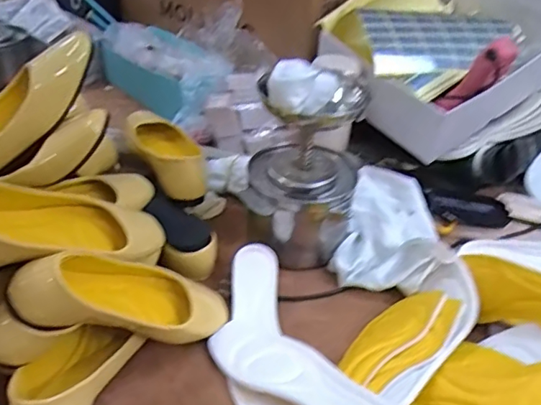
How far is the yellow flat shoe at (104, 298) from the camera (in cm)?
51.9
